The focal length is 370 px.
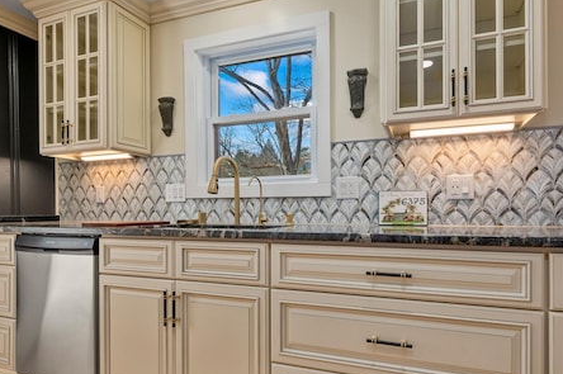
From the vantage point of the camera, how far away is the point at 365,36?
6.69ft

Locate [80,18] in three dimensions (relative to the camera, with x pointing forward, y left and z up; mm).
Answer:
(2571, 1273, 1079)

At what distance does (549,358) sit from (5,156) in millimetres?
3424

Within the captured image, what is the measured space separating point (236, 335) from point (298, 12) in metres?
1.82

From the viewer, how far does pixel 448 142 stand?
182cm

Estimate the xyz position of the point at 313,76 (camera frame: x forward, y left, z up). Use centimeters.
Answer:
(222, -21, 66)

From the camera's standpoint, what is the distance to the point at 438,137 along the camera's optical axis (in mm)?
1836

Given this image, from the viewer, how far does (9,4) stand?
9.16 ft

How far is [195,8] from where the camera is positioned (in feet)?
8.35

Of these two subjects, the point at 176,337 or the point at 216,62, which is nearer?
the point at 176,337

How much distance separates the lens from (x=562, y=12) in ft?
5.32

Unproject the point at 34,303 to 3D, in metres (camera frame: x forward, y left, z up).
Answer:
(2.03, 1.26, -0.61)

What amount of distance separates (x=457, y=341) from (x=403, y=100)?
1.05m

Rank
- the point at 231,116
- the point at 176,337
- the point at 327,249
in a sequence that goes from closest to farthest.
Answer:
the point at 327,249
the point at 176,337
the point at 231,116

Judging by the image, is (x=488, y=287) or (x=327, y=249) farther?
(x=327, y=249)

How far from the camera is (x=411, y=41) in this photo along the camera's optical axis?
165 centimetres

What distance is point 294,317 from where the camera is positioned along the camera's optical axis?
140 cm

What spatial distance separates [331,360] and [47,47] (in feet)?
9.10

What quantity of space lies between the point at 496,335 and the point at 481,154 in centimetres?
97

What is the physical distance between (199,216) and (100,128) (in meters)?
0.85

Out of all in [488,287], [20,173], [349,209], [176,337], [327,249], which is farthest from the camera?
[20,173]

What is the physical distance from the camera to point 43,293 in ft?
6.54

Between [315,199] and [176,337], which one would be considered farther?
[315,199]
